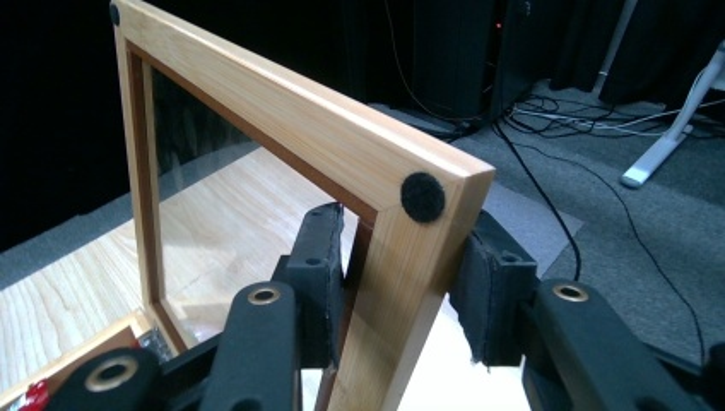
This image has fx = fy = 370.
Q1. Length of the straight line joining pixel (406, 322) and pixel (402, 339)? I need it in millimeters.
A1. 5 millimeters

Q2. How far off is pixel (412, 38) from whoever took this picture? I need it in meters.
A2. 1.438 meters

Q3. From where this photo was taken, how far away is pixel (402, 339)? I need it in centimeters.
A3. 8.6 centimeters

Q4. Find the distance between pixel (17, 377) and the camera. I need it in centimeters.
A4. 34.5 centimeters

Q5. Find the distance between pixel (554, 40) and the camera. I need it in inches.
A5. 68.7 inches

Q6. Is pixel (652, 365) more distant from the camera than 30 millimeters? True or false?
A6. True

